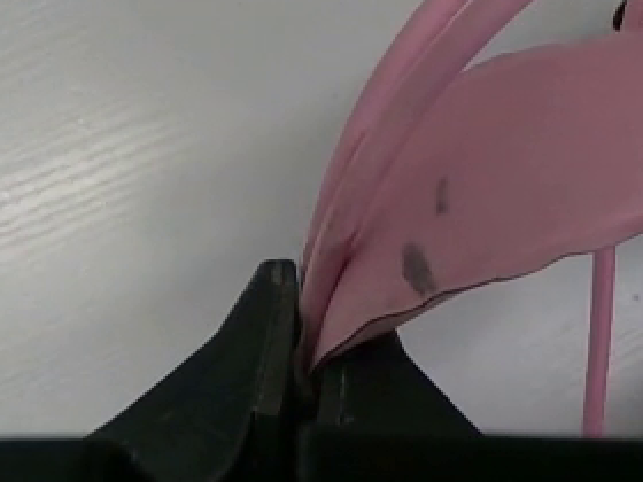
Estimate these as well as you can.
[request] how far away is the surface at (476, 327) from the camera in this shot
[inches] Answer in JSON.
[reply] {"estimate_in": 14.2}
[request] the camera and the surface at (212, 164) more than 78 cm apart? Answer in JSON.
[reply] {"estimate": false}
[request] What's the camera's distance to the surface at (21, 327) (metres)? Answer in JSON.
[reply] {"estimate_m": 0.333}
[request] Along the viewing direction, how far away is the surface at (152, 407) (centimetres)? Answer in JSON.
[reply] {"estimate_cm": 9.0}
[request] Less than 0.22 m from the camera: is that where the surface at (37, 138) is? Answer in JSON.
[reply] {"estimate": false}
